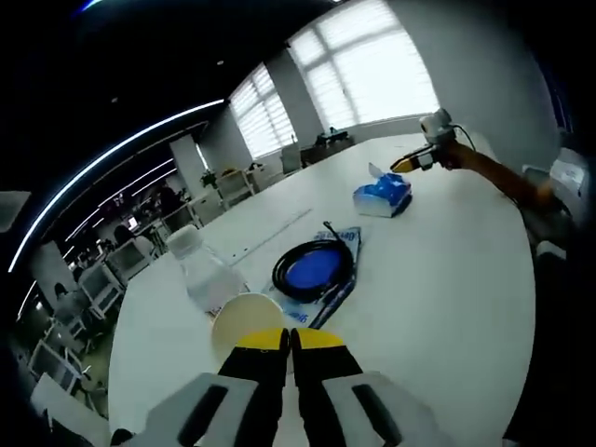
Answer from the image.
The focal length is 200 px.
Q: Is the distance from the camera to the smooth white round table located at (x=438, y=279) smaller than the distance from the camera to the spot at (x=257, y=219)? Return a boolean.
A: True
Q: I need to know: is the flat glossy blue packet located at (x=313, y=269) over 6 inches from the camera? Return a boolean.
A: True
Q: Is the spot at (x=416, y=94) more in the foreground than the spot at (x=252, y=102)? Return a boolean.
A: True
